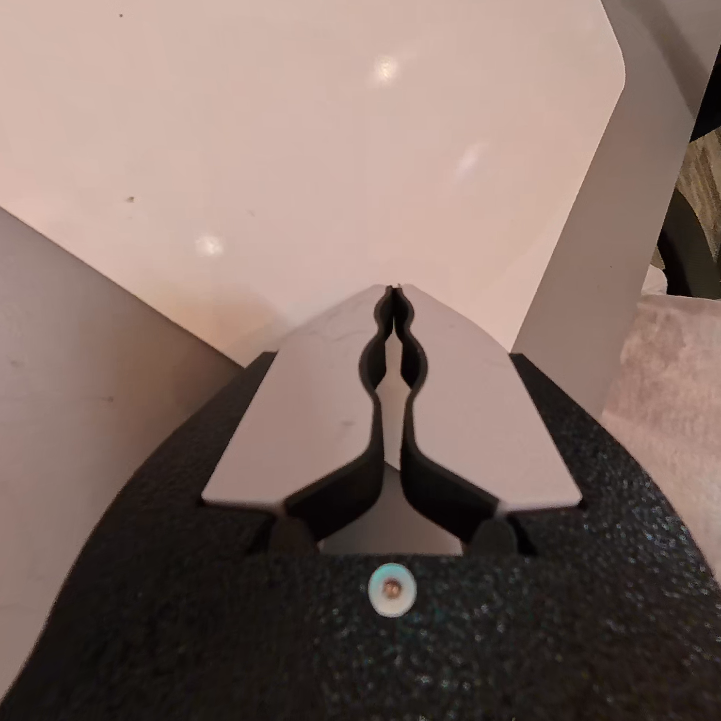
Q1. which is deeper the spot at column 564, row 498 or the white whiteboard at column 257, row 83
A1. white whiteboard at column 257, row 83

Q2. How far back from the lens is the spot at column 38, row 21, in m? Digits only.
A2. 0.091

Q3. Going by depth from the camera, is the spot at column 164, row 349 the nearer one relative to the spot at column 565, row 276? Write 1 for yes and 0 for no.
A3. 1

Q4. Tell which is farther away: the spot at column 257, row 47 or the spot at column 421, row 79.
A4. spot at column 421, row 79

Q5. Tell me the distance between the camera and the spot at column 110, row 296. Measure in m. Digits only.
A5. 0.103

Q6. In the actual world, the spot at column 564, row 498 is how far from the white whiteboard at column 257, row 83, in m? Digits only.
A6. 0.138

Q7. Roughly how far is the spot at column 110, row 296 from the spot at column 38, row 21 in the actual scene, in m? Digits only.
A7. 0.065

